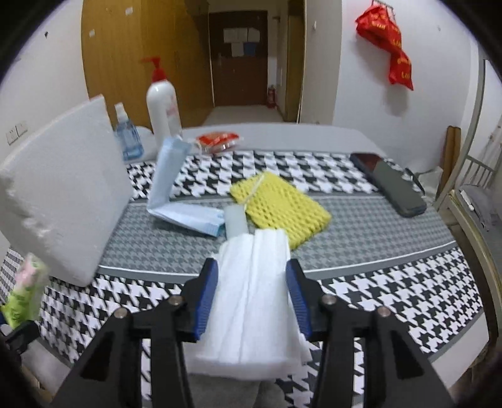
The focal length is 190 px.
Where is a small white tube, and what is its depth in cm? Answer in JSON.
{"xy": [236, 221], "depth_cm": 19.7}
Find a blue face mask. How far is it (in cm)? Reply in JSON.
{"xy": [162, 180], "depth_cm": 20.4}
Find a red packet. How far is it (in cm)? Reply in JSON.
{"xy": [218, 140], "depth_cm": 32.3}
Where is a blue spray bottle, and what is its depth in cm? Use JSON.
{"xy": [125, 135], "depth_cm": 31.0}
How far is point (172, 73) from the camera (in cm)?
133.7
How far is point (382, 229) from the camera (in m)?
0.200
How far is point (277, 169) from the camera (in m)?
0.291
